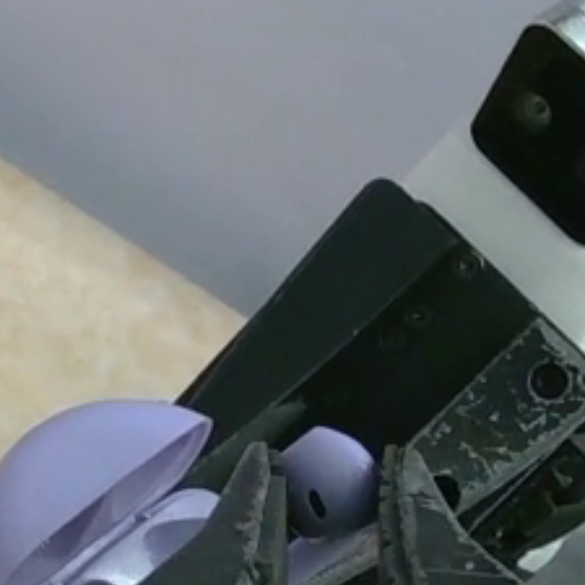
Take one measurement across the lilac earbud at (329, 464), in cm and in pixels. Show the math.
True span: about 1.5 cm
Opposite edges: (325, 426), (338, 535)
Span in the image = sqrt((338 - 325)^2 + (535 - 426)^2) = 110 px
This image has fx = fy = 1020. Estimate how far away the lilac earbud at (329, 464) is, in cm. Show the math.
Distance = focal length * true span / span in the image = 1020 * 1.5 / 110 = 13.9 cm
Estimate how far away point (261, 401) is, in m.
0.200
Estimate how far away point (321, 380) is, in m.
0.218
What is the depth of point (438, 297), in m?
0.223
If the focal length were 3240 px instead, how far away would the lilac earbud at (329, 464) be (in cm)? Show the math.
Distance = focal length * true span / span in the image = 3240 * 1.5 / 110 = 44.2 cm
